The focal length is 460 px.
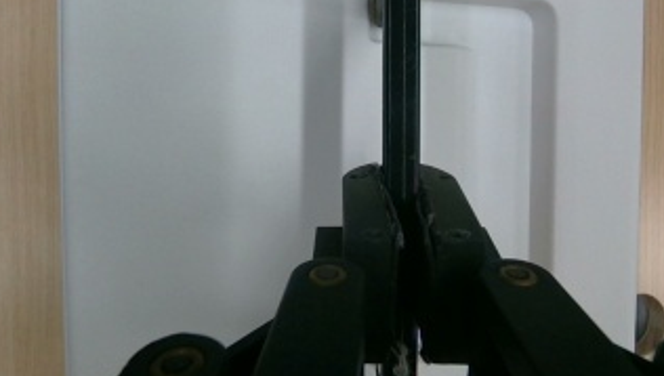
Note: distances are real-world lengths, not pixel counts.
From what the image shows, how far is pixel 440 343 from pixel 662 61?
1.201 feet

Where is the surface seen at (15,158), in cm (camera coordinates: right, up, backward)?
(-18.3, 1.7, -27.4)

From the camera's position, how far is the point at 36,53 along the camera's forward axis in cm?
27.3

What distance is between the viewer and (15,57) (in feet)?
0.89

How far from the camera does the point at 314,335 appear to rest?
6.2cm

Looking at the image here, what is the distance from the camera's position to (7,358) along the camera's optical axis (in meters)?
0.28

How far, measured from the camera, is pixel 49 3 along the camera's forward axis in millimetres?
273

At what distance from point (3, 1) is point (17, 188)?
0.354 feet

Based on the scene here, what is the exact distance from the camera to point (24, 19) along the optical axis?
27.1cm

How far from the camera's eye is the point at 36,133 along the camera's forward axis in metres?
0.27

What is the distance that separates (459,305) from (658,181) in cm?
34.7

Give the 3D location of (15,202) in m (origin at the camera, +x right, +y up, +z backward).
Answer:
(-0.184, -0.008, -0.275)

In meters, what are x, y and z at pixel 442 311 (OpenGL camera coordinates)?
(0.020, -0.022, -0.080)

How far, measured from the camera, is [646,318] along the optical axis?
1.132ft

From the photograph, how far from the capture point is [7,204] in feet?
0.90
